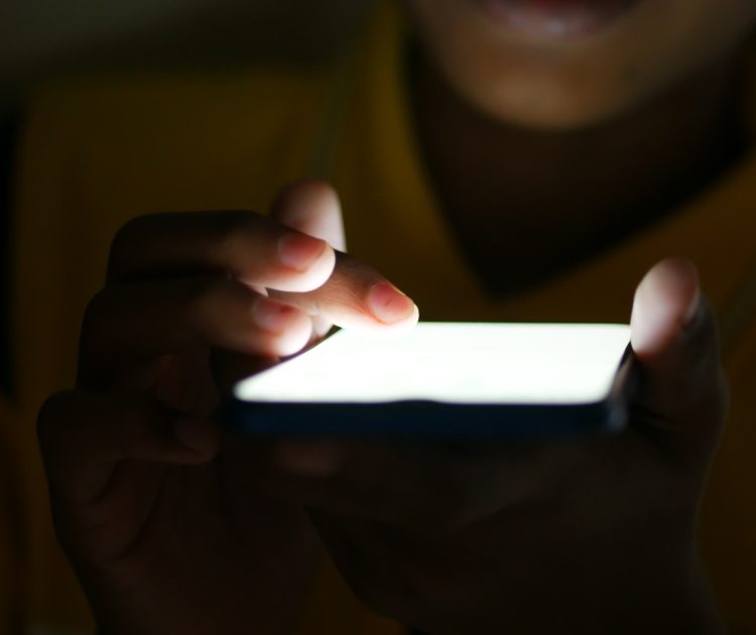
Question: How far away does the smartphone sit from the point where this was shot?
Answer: Looks like 26.3 cm.

